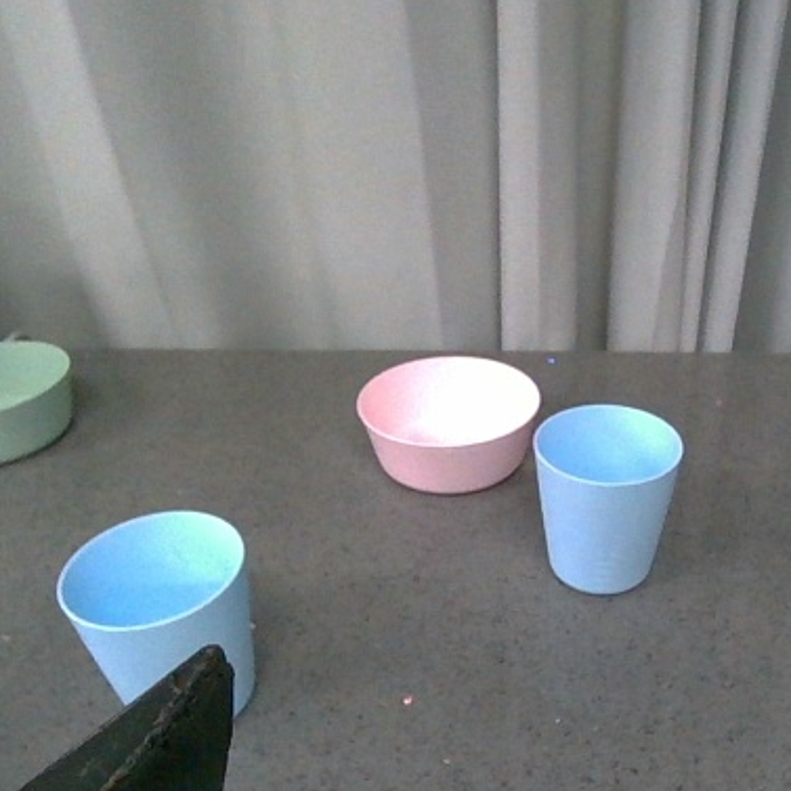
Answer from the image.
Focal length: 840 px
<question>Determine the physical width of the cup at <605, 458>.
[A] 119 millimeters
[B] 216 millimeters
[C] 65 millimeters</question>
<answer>C</answer>
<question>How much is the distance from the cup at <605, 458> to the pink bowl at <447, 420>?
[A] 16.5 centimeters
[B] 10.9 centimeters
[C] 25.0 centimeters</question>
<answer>A</answer>
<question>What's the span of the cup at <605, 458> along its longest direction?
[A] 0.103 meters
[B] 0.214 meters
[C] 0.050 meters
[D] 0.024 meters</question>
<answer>A</answer>
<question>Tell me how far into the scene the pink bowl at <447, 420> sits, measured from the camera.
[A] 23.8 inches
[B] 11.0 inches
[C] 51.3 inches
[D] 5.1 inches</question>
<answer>A</answer>
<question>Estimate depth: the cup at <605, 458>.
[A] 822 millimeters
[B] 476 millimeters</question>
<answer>B</answer>
